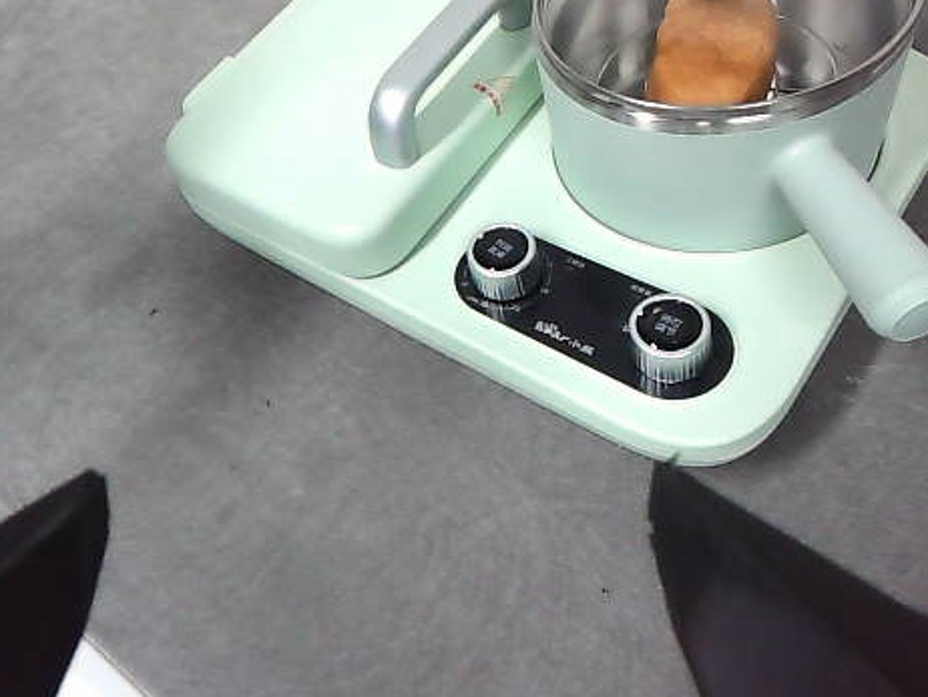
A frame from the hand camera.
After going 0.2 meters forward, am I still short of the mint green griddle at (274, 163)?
yes
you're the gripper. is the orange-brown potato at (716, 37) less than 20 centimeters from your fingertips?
no
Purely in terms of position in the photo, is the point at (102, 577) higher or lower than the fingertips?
lower
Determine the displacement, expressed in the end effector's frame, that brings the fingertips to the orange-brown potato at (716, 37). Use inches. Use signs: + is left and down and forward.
-5.6, -1.1, +11.4
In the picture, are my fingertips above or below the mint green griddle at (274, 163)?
below
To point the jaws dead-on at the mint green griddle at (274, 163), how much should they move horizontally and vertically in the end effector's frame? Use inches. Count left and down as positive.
+2.2, +1.7
